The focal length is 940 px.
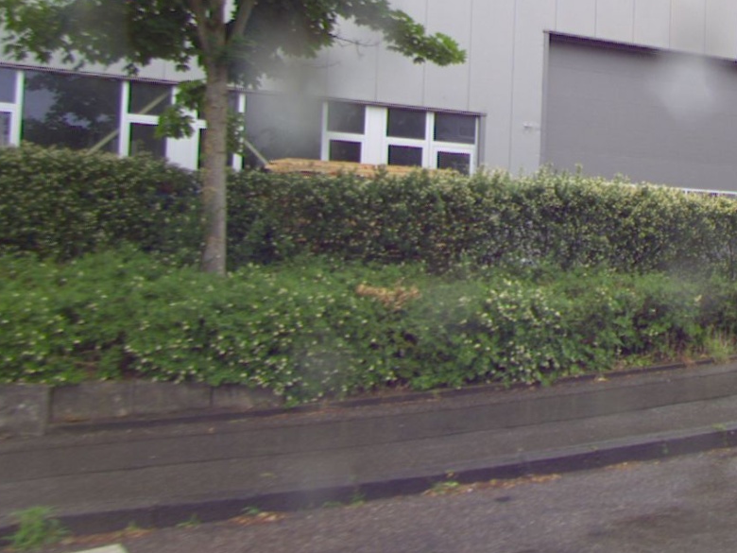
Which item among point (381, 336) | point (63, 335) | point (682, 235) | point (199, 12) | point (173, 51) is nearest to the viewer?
point (63, 335)

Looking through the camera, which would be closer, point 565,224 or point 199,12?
point 199,12

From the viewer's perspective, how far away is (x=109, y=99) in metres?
17.8

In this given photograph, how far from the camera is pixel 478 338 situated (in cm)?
772

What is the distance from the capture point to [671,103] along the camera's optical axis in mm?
21196

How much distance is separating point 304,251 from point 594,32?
13426 millimetres

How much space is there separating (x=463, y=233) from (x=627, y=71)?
12949 millimetres

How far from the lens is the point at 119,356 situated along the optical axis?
721 centimetres

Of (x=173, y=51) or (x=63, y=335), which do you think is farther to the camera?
(x=173, y=51)

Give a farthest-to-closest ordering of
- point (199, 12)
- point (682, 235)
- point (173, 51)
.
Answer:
1. point (682, 235)
2. point (173, 51)
3. point (199, 12)

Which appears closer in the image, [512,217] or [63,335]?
[63,335]

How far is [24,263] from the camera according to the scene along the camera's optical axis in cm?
837

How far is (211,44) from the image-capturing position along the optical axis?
27.9 ft

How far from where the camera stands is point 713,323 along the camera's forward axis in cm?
883

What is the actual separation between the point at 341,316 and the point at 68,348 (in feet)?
6.37

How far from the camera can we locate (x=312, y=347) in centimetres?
727

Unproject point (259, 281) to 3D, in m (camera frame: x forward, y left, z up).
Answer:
(7.83, 0.84, -0.03)

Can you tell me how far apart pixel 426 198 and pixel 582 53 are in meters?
12.5

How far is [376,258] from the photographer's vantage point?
936 centimetres

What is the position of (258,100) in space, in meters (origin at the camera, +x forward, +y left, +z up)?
(18.42, 2.05, 3.26)

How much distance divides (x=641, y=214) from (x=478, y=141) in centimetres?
991

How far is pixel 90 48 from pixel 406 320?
4235mm

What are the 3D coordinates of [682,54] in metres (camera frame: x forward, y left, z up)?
(21.26, -7.48, 5.09)
